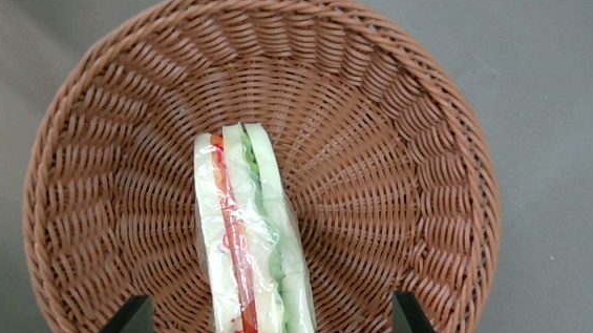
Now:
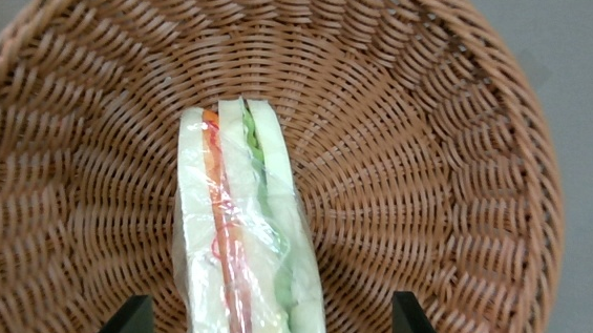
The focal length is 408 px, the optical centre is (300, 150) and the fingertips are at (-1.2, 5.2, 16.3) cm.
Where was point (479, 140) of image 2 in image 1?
[431, 140]
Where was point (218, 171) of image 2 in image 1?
[225, 183]
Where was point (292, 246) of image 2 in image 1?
[281, 235]
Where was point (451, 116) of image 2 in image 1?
[410, 121]
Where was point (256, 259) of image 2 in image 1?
[254, 246]
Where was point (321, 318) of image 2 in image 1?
[303, 286]
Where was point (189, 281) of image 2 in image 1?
[208, 265]
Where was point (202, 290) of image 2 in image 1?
[217, 271]
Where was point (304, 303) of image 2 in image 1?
[290, 275]
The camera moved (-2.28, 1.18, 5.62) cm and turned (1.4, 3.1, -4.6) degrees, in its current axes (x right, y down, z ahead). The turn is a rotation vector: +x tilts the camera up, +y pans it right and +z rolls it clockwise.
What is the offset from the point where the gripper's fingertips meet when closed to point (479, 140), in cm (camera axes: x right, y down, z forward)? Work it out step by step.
Same point in image 1: (431, 140)
Lens distortion: small
Without the rotation = (431, 140) rotated by (-1.4, -3.1, 4.6) degrees = (407, 160)
Parallax in x = 407 − 479 = -72 px
Pixels from centre = 407 − 300 = 107 px
Depth = (focal length × move right − pixels from centre × move ahead) / parallax = (408 × (-2.28) − 107 × 5.62) / (-72) = (-930.24 − 601.34) / (-72) = -1531.58 / (-72) = 21.3 cm
Right of the camera = (x − centre x) × depth / focal length = (479 − 300) × 21.3 / 408 = 9.3 cm
Down from the camera = (y − centre y) × depth / focal length = (140 − 150) × 21.3 / 408 = -0.5 cm
Offset = (right, down, depth) − fingertips = (9.3, -0.5, 21.3) − (-1.2, 5.2, 16.3) = (10.5, -5.7, 5.0) cm
Between the fingers? no
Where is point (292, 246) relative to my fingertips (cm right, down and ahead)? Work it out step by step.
Same point in image 1: (281, 235)
Lens distortion: small
Without the rotation = (281, 235) rotated by (-1.4, -3.1, 4.6) degrees = (251, 243)
Parallax in x = 251 − 292 = -41 px
Pixels from centre = 251 − 300 = -49 px
Depth = (focal length × move right − pixels from centre × move ahead) / parallax = (408 × (-2.28) − (-49) × 5.62) / (-41) = (-930.24 − (-275.38)) / (-41) = -654.86 / (-41) = 16.0 cm
Right of the camera = (x − centre x) × depth / focal length = (292 − 300) × 16.0 / 408 = -0.3 cm
Down from the camera = (y − centre y) × depth / focal length = (246 − 150) × 16.0 / 408 = 3.8 cm
Offset = (right, down, depth) − fingertips = (-0.3, 3.8, 16.0) − (-1.2, 5.2, 16.3) = (0.9, -1.4, -0.3) cm
Between the fingers? maybe
